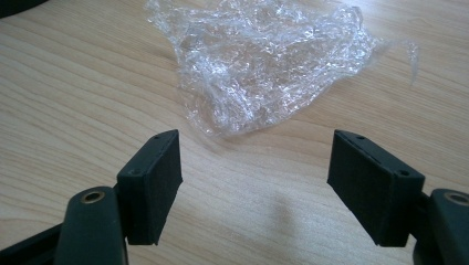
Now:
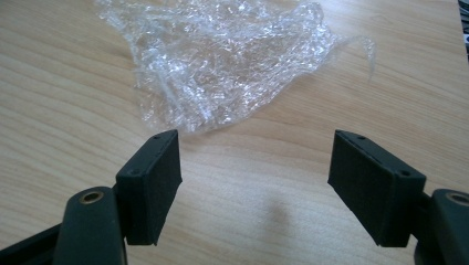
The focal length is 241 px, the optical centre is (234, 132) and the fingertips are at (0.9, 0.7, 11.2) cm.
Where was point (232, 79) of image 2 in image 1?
[272, 81]
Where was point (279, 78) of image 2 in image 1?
[318, 81]
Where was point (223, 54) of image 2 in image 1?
[264, 57]
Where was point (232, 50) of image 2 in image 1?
[273, 53]
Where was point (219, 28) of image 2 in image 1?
[258, 31]
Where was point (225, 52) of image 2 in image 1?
[266, 54]
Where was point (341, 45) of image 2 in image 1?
[382, 49]
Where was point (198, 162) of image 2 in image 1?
[239, 161]
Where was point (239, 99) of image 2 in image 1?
[279, 101]
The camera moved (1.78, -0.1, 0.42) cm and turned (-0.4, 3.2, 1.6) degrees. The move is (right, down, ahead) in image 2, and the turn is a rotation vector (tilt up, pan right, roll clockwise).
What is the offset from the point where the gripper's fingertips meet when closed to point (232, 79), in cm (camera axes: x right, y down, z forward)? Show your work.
In image 1: (272, 81)
Lens distortion: small
With the camera's turn undone = (272, 81) rotated by (0.4, -3.2, -1.6) degrees = (257, 79)
Disparity in x = 257 - 232 = 25 px
Pixels from centre = 257 - 234 = 23 px
Depth = (focal length * move right - pixels from centre * move ahead) / disparity = (241 * 1.78 - 23 * 0.42) / 25 = (428.98 - 9.66) / 25 = 419.32 / 25 = 16.8 cm
Right of the camera = (x - centre x) * depth / focal length = (232 - 234) * 16.8 / 241 = -0.1 cm
Down from the camera = (y - centre y) * depth / focal length = (79 - 132) * 16.8 / 241 = -3.7 cm
Offset = (right, down, depth) - fingertips = (-0.1, -3.7, 16.8) - (0.9, 0.7, 11.2) = (-1.0, -4.4, 5.6) cm
Is that point where the fingertips would close? no
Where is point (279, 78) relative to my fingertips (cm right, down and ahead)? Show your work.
In image 1: (318, 81)
Lens distortion: small
With the camera's turn undone = (318, 81) rotated by (0.4, -3.2, -1.6) degrees = (302, 78)
Disparity in x = 302 - 279 = 23 px
Pixels from centre = 302 - 234 = 68 px
Depth = (focal length * move right - pixels from centre * move ahead) / disparity = (241 * 1.78 - 68 * 0.42) / 23 = (428.98 - 28.56) / 23 = 400.42 / 23 = 17.4 cm
Right of the camera = (x - centre x) * depth / focal length = (279 - 234) * 17.4 / 241 = 3.2 cm
Down from the camera = (y - centre y) * depth / focal length = (78 - 132) * 17.4 / 241 = -3.9 cm
Offset = (right, down, depth) - fingertips = (3.2, -3.9, 17.4) - (0.9, 0.7, 11.2) = (2.3, -4.6, 6.2) cm
Is that point where the fingertips would close? no
